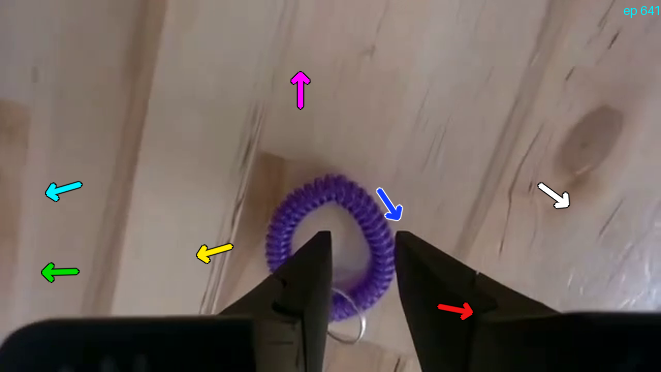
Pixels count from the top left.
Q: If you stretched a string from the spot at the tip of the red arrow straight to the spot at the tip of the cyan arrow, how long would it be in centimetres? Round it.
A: 16
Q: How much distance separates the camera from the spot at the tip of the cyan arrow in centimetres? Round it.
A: 13
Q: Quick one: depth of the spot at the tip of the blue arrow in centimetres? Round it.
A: 12
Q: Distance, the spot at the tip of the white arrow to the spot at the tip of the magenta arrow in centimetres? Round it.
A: 10
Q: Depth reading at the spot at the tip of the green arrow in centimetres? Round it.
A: 14
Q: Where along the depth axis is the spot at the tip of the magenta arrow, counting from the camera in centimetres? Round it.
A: 12
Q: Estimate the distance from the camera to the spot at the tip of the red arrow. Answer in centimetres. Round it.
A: 6
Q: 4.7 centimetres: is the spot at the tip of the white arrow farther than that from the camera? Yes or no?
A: Yes
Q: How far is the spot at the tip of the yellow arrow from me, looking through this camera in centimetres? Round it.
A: 13
